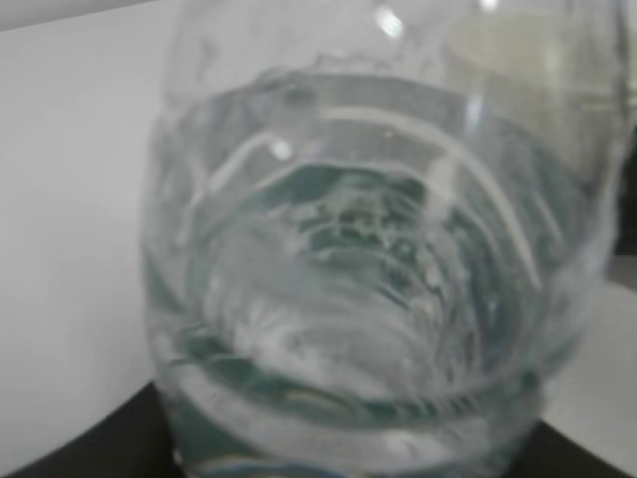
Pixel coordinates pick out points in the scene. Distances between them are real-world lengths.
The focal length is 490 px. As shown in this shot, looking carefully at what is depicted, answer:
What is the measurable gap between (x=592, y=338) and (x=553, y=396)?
1.28 inches

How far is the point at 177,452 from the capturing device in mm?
81

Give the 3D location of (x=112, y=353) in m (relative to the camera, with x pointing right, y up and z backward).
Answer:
(-0.071, -0.045, -0.171)

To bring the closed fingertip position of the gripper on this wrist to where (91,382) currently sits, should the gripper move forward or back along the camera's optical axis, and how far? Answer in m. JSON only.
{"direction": "forward", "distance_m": 0.041}

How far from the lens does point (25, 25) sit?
376 mm

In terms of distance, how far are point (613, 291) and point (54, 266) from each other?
0.747ft

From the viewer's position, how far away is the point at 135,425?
77mm

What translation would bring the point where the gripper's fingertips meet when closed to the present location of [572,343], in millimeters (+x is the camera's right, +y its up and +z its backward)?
(95, -11, -71)

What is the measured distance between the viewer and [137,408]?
0.08 m

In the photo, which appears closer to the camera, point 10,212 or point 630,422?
point 630,422

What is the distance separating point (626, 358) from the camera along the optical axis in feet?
0.57

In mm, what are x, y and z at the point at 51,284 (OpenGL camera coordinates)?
(-105, -24, -194)

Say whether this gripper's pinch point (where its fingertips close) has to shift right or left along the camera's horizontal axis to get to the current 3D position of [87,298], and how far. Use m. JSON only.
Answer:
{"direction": "left", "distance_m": 0.092}

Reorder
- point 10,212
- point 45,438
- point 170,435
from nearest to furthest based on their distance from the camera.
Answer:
point 170,435 → point 45,438 → point 10,212

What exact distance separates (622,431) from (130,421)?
14.9 centimetres

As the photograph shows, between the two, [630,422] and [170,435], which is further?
[630,422]

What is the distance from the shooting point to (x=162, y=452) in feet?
0.24

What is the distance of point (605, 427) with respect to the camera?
0.507 ft

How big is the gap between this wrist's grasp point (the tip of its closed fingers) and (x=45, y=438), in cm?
9.3

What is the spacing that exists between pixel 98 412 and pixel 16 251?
90 millimetres

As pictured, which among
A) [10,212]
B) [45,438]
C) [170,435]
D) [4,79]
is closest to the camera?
[170,435]

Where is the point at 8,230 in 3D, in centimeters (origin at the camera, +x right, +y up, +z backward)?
(-13.4, -0.3, -21.4)

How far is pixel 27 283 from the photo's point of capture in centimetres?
19.2

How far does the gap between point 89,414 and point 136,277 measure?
6.0 centimetres

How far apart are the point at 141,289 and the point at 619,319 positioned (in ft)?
0.61

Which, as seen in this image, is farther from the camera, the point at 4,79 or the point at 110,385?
the point at 4,79

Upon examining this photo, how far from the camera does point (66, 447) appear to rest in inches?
2.79
